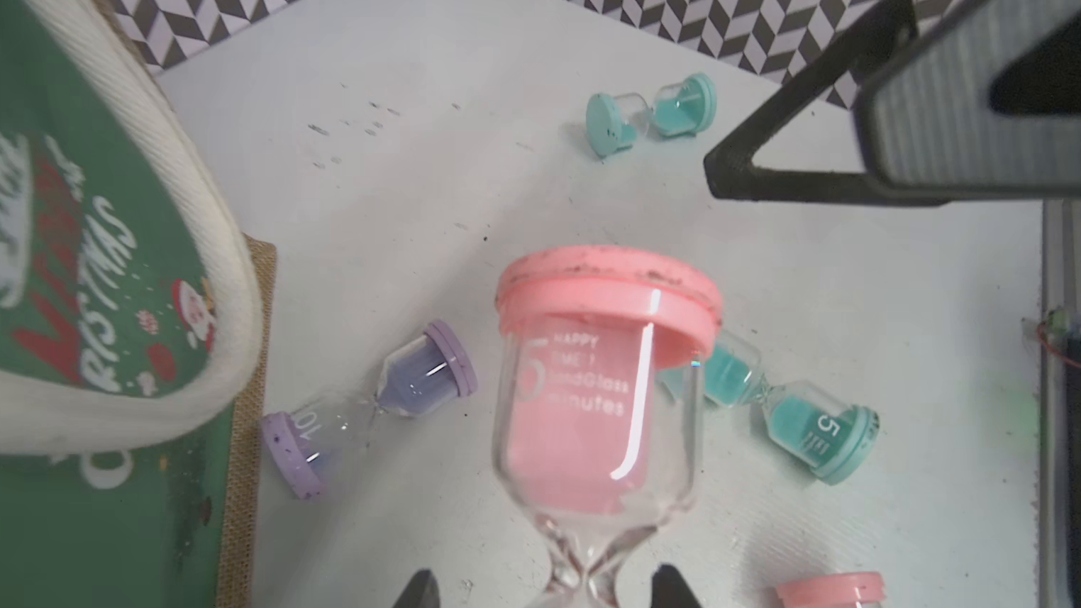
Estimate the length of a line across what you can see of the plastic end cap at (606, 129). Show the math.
Physical size ≈ 4.6 cm
Edges: (588, 102), (621, 150)
Apparent size = √((621 − 588)² + (150 − 102)²) = 58 px
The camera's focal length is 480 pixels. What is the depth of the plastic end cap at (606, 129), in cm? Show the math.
Depth = focal length × physical size / apparent size = 480 × 4.6 / 58 = 38.1 cm
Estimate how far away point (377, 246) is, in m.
0.34
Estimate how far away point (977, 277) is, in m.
0.35
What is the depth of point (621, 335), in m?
0.08
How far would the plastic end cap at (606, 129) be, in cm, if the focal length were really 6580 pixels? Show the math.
Depth = focal length × physical size / apparent size = 6580 × 4.6 / 58 = 521.9 cm
